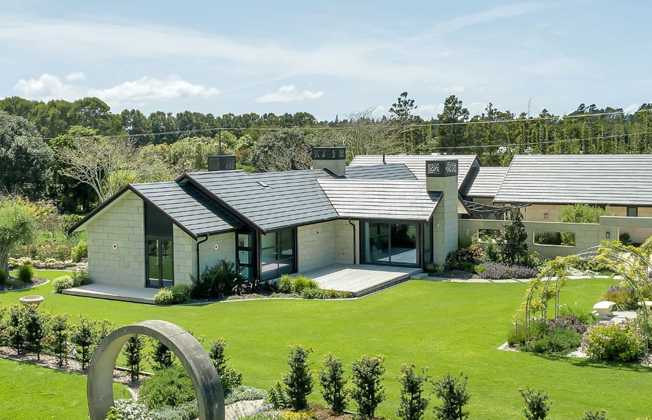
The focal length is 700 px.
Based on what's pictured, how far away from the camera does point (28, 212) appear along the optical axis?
2621 centimetres

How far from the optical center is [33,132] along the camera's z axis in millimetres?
43994

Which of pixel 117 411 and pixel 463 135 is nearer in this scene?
pixel 117 411

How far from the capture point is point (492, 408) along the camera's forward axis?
12.1 metres

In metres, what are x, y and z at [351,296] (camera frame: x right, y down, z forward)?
(0.81, 2.81, 22.69)

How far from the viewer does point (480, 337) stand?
677 inches

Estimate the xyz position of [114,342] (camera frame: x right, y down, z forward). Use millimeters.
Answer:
(-3158, 1983, 10266)

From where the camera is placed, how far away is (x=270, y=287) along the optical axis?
23.6 m

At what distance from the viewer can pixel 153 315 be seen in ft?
64.9

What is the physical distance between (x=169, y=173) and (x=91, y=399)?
38837 mm

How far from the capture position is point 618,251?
19.6 metres

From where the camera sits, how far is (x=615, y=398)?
502 inches

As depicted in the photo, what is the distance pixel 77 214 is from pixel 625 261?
34.6 m

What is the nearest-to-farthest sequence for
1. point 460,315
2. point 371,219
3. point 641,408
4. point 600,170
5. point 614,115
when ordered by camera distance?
point 641,408
point 460,315
point 371,219
point 600,170
point 614,115

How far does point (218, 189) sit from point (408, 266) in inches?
319

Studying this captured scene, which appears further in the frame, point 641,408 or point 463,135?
point 463,135

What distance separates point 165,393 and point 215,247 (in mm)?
11624

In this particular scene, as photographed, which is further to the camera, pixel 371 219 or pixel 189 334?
pixel 371 219

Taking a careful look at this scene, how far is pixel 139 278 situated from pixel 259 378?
1154cm

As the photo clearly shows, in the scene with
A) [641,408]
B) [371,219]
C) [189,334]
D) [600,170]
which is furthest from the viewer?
[600,170]

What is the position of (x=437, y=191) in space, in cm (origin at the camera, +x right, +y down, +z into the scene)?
(436, -70, 2794)

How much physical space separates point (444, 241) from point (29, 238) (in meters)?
16.0

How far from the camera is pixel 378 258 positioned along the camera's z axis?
2838cm
